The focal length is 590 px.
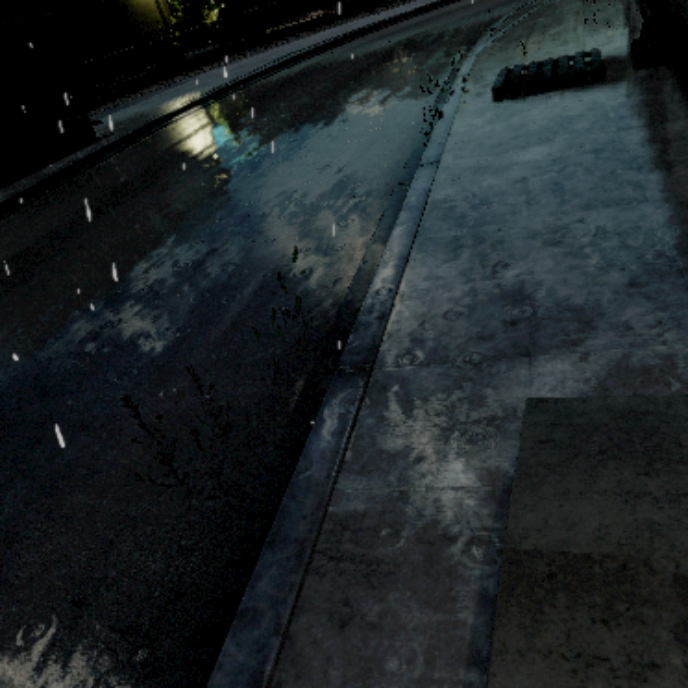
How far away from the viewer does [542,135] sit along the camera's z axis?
9276 mm

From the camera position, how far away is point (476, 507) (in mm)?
3347

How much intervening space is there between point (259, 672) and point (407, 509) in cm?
124

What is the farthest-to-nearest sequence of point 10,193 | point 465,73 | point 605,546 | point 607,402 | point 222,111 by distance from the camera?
1. point 222,111
2. point 10,193
3. point 465,73
4. point 607,402
5. point 605,546

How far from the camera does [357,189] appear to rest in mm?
10272

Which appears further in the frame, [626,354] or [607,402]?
[626,354]

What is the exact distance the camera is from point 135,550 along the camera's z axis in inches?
164

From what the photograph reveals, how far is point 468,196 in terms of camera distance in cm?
784

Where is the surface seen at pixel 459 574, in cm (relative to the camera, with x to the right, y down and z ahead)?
(62, 122, 298)

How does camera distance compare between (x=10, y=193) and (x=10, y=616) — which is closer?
(x=10, y=616)

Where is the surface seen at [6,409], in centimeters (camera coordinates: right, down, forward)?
(-369, 75, 660)

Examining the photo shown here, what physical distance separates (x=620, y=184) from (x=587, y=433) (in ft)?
14.6

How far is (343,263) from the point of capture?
7723mm

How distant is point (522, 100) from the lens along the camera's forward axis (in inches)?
450

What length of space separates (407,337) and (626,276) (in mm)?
1961

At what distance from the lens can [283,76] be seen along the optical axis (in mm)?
26148

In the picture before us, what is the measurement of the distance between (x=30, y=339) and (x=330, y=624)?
6874 mm

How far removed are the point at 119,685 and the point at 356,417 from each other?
2.29m

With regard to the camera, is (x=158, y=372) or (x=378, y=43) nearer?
(x=158, y=372)

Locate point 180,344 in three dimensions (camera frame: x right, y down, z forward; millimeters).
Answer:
(-1849, 48, 6889)

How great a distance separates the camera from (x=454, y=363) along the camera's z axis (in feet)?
15.4

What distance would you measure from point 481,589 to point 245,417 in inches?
116

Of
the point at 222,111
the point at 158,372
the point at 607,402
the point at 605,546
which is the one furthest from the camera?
the point at 222,111
